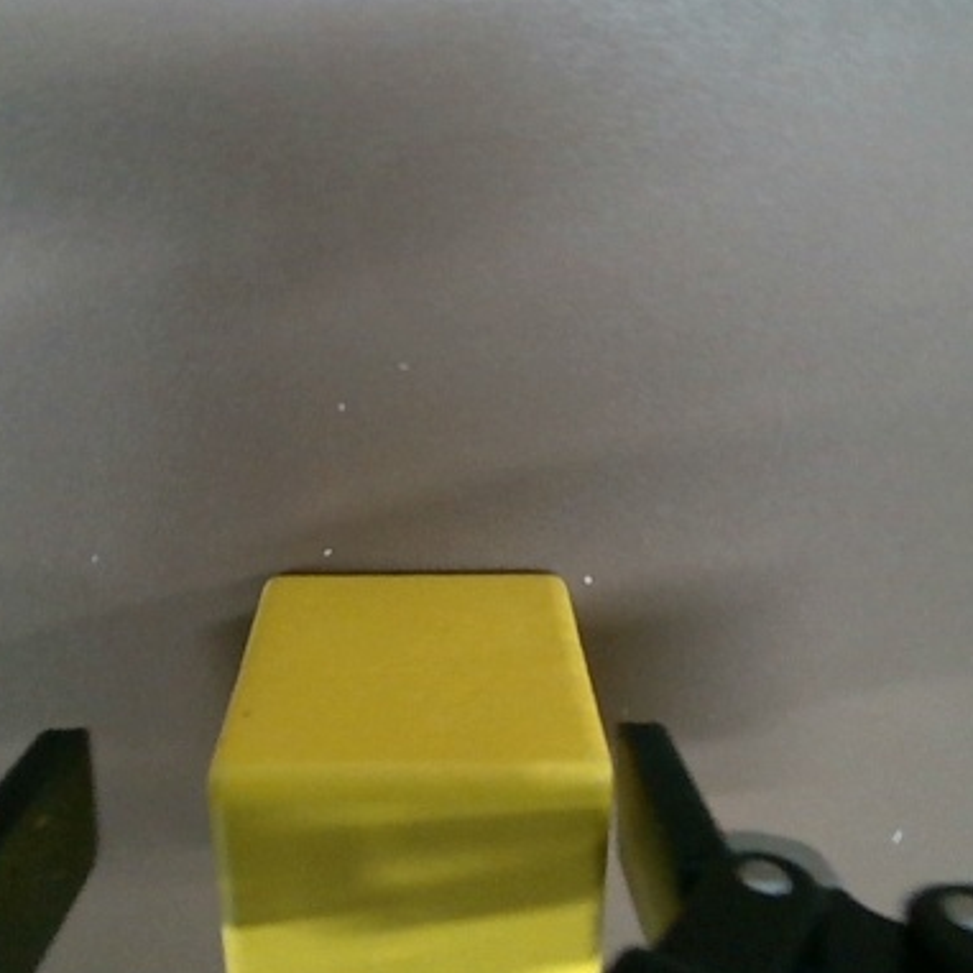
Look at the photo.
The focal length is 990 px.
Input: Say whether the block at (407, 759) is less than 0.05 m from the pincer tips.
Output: yes
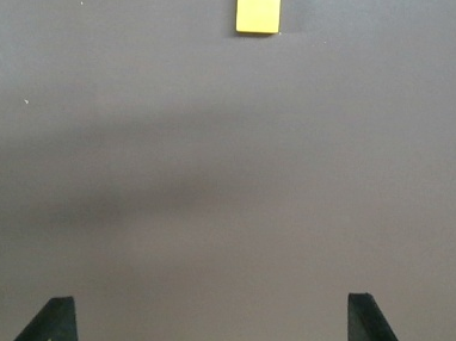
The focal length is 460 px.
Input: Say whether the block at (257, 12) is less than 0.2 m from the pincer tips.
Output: no
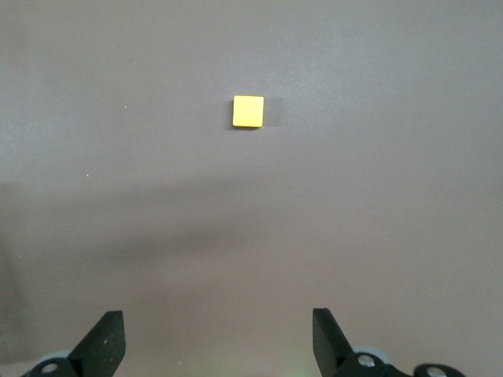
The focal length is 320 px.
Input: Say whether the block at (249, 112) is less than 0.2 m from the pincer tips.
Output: no
